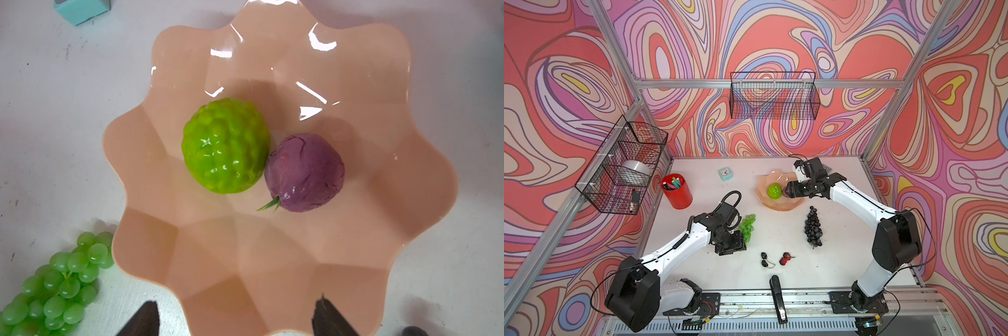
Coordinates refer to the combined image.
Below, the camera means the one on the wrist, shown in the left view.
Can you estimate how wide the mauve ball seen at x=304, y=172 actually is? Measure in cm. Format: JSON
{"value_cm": 5.4}
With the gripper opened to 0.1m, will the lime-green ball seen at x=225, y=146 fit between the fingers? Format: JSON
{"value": true}
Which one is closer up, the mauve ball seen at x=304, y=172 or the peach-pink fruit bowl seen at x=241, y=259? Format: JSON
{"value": "mauve ball"}
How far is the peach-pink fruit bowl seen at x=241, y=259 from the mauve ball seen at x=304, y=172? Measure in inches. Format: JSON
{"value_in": 3.8}
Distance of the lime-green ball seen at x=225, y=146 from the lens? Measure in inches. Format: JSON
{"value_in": 7.1}
